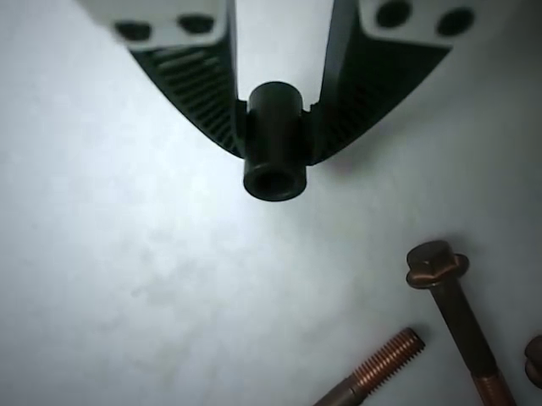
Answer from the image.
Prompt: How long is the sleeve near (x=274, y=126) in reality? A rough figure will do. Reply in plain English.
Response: Tip to tip, the sleeve near (x=274, y=126) measures about 0.04m.

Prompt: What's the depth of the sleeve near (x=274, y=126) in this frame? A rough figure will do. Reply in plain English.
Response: Along the camera's viewing axis, the sleeve near (x=274, y=126) is 0.12m out.

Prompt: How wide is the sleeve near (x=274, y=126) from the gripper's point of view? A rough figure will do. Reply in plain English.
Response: In reality, the sleeve near (x=274, y=126) is 0.02m wide.

